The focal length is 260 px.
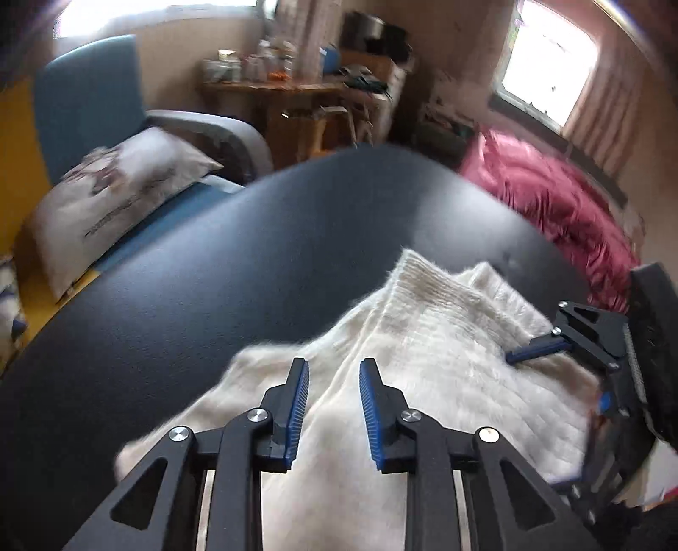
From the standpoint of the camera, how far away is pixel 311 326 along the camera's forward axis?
0.647 feet

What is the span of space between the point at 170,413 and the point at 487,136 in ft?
6.48

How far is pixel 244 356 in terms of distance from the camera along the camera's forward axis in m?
0.17

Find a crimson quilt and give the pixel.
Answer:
[559,203]

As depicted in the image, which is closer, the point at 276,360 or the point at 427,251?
the point at 276,360

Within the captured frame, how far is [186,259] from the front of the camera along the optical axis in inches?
8.55

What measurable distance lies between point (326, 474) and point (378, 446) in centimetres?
7.0

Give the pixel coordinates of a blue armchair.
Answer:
(85, 98)

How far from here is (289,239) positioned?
0.827 ft

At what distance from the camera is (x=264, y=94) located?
726mm

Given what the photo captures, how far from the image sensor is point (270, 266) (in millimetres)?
227

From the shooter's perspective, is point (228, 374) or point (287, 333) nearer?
point (228, 374)

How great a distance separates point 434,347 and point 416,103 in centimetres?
261.6

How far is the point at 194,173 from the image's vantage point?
1.834 feet

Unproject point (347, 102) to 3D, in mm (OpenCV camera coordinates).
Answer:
(86, -1152, 1258)

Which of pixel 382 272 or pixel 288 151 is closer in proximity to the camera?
pixel 382 272

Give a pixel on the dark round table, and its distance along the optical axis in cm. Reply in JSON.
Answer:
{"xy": [211, 271], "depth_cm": 21.4}

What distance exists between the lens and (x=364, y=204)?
1.023 ft

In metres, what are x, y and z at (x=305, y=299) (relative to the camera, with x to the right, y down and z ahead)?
(-0.023, 0.004, 0.212)

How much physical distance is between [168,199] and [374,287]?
0.60 meters

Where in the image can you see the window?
(551, 63)
